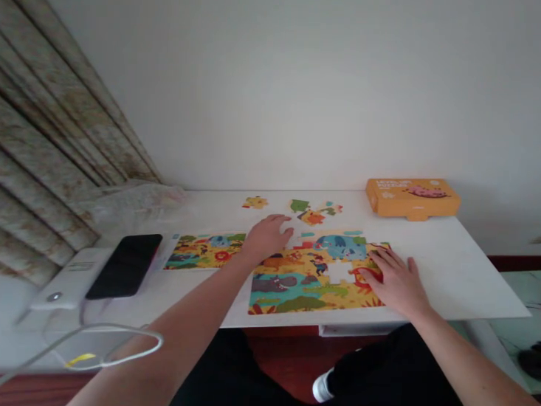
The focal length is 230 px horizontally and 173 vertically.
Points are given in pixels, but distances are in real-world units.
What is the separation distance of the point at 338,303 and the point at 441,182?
1.763ft

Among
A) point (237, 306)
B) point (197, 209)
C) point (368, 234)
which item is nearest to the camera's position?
point (237, 306)

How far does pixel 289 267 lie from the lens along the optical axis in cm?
49.4

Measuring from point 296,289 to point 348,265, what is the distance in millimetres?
126

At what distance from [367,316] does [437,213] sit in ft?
1.27

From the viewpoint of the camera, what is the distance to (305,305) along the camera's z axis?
42.4cm

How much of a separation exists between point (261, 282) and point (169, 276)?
192 mm

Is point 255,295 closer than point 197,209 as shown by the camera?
Yes

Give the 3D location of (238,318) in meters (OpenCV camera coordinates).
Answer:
(-0.051, 0.267, 0.422)

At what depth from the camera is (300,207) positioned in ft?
2.11

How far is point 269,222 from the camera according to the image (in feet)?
1.67

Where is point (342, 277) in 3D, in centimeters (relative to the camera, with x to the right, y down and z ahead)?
(14.8, 20.4, 45.5)

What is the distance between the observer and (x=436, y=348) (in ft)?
1.01

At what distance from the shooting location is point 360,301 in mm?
410

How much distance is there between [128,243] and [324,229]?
1.519 feet

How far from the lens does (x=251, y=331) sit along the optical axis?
97.3 cm

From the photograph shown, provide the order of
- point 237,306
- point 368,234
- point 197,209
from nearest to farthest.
point 237,306 < point 368,234 < point 197,209

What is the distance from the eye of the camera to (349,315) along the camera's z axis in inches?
15.61

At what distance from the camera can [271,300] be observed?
17.47 inches

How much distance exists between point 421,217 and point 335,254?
0.28 metres

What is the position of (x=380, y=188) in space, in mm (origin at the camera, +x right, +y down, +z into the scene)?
(309, -55, 601)

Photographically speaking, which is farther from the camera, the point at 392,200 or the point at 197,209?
the point at 197,209
